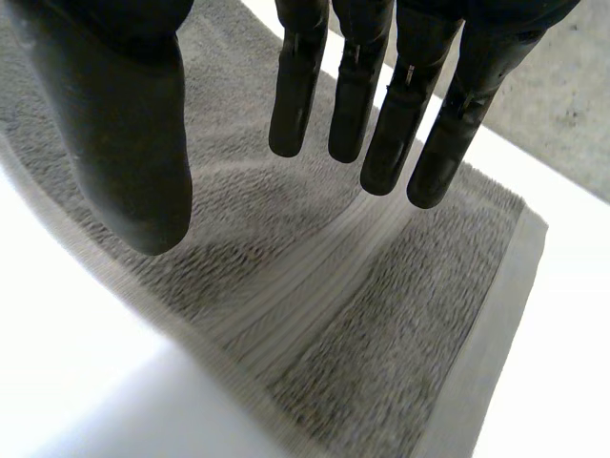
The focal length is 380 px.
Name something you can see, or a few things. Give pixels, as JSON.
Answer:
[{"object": "towel", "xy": [363, 316]}]

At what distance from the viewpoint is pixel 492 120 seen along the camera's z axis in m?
0.608

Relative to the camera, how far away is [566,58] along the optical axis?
52.8cm

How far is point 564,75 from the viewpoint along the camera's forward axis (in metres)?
0.534

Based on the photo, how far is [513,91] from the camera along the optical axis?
1.898ft

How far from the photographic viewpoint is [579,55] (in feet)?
1.700

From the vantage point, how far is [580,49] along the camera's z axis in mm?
516

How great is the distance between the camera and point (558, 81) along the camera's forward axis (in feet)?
1.772

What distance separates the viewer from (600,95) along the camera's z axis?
515 mm

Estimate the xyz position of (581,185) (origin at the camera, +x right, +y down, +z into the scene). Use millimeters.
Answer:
(418, -60, 555)

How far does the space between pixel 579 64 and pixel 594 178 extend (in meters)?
0.164

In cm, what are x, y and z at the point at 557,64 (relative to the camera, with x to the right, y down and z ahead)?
(36.8, -23.3, 53.6)
